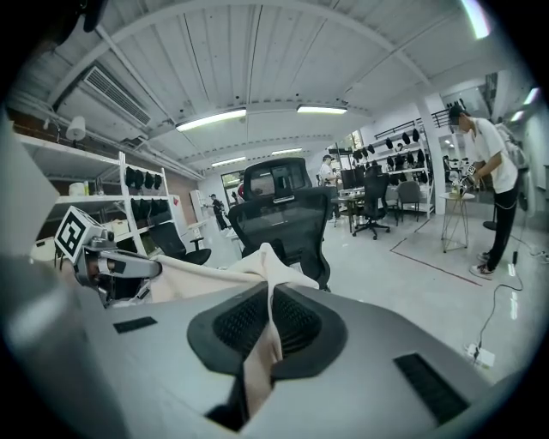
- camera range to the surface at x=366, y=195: 6 feet
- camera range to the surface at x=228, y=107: 7 feet
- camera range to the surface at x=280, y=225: 2 feet
